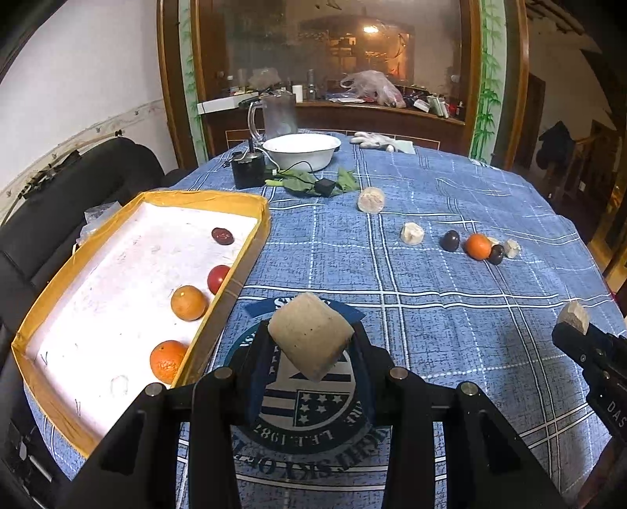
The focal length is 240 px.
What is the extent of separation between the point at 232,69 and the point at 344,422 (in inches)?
57.63

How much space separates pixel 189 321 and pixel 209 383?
148 mm

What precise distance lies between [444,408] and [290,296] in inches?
6.92

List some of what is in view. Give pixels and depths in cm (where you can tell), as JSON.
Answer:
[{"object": "blue checked tablecloth", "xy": [450, 320], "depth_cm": 19.6}, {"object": "white bowl", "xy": [300, 150]}, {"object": "glass jug", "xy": [277, 116]}, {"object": "shallow yellow-rimmed foam tray", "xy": [250, 204], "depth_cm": 29.2}]

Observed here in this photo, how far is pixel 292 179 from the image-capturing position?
0.37m

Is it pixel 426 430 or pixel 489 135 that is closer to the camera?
pixel 426 430

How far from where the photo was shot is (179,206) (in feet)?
1.03

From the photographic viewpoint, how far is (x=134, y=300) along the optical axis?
0.680 ft

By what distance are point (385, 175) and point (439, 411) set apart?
429 mm

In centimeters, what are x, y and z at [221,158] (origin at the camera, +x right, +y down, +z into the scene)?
(-21.1, -25.1, 50.5)

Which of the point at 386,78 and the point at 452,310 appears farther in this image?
the point at 386,78

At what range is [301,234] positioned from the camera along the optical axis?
0.29 metres

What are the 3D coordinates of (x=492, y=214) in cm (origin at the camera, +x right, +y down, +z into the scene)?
(32.9, -9.2, 34.1)

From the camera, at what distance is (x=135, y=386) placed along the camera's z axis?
0.14m

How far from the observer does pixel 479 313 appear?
7.82 inches

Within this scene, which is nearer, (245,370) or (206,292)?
(245,370)

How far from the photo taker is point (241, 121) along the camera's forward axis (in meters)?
0.93

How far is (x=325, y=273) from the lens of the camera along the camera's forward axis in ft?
0.80
